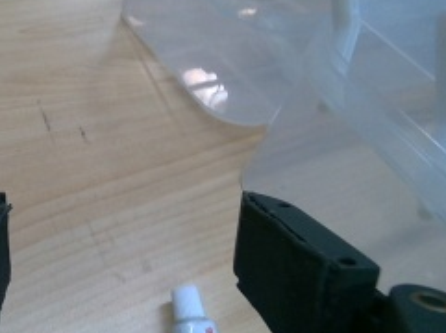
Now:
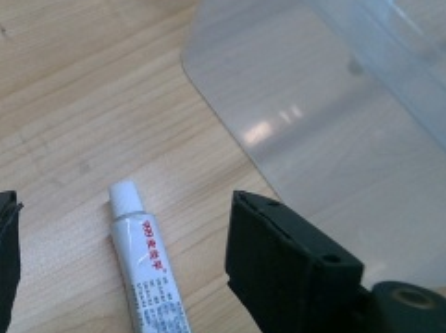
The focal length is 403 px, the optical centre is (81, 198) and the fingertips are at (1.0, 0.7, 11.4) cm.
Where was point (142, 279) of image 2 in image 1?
out of view
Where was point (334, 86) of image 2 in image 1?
[388, 221]
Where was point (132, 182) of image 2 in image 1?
[195, 287]
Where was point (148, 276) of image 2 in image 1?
out of view
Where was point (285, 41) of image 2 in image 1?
[348, 178]
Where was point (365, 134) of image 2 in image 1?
[417, 273]
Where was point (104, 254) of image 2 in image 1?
out of view
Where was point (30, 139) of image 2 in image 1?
[98, 233]
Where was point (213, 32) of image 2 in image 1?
[276, 162]
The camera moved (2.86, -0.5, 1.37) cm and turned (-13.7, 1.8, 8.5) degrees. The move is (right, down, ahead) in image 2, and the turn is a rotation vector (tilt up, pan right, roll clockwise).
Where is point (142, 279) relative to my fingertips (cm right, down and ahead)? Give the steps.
Same point in image 1: out of view, so can't triangulate
Depth ≈ 17.4 cm
Right of the camera = (x − centre x) × depth ÷ focal length = (142 − 81) × 17.4 ÷ 403 = 2.6 cm
Down from the camera = (y − centre y) × depth ÷ focal length = (279 − 198) × 17.4 ÷ 403 = 3.5 cm
From the fingertips = (right, down, depth) − fingertips = (2.6, 3.5, 17.4) − (1.0, 0.7, 11.4) = (1.6, 2.8, 6.0) cm
Between the fingers? no
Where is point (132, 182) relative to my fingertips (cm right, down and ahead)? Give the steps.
Same point in image 1: (195, 287)
Lens distortion: small
With the camera's turn undone = (195, 287) rotated by (13.7, -1.8, -8.5) degrees = (184, 173)
Disparity in x = 184 − 132 = 52 px
Pixels from centre = 184 − 81 = 103 px
Depth = (focal length × move right − pixels from centre × move ahead) ÷ disparity = (403 × 2.86 − 103 × 1.37) ÷ 52 = (1152.58 − 141.11) ÷ 52 = 1011.47 ÷ 52 = 19.5 cm
Right of the camera = (x − centre x) × depth ÷ focal length = (132 − 81) × 19.5 ÷ 403 = 2.5 cm
Down from the camera = (y − centre y) × depth ÷ focal length = (182 − 198) × 19.5 ÷ 403 = -0.8 cm
From the fingertips = (right, down, depth) − fingertips = (2.5, -0.8, 19.5) − (1.0, 0.7, 11.4) = (1.5, -1.5, 8.1) cm
Between the fingers? no
